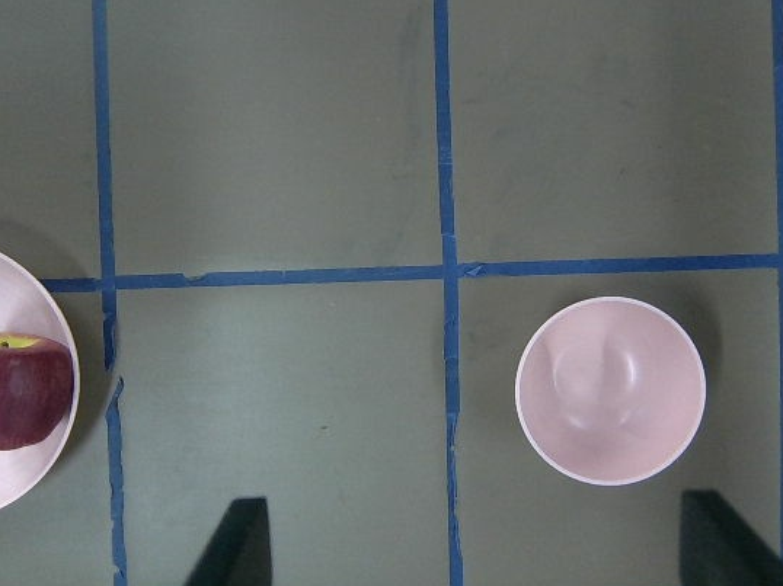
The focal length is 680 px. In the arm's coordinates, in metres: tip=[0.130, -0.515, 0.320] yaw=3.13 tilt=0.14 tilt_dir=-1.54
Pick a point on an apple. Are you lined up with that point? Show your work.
Apple: at (12, 377)
Spot straight below the gripper: (445, 365)
Gap right in the picture ~ -0.264 m
Gap up in the picture ~ 0.004 m
Picture right, in the arm's axes = (cos(yaw), sin(yaw)) = (cos(3.13), sin(3.13)) = (-1.000, 0.012)
Picture up, in the arm's axes = (-sin(yaw), cos(yaw)) = (-0.012, -1.000)
Move = gap right * picture right + gap up * picture up = -0.264 * (-1.000, 0.012) + 0.004 * (-0.012, -1.000) = (0.264, -0.007) m
Goal = tip + move = (0.130, -0.515) + (0.264, -0.007) = (0.394, -0.522) m
Distance to move = sqrt(0.264**2 + (-0.007)**2) = 0.264 m
Lined up (within 0.02 m)? 0.264 >= 0.02, so no
